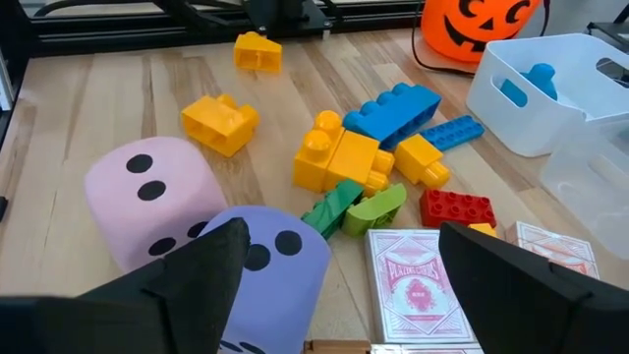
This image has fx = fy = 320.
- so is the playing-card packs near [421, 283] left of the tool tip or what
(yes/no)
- No.
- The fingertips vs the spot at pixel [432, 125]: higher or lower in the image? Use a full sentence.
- In the image, the fingertips appear lower than the spot at pixel [432, 125].
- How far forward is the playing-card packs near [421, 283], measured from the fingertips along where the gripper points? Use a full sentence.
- In the gripper's forward direction, the gap from the tips to the playing-card packs near [421, 283] measures 0.110 metres.
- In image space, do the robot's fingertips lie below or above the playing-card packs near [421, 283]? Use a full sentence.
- In the photo, the robot's fingertips are above the playing-card packs near [421, 283].
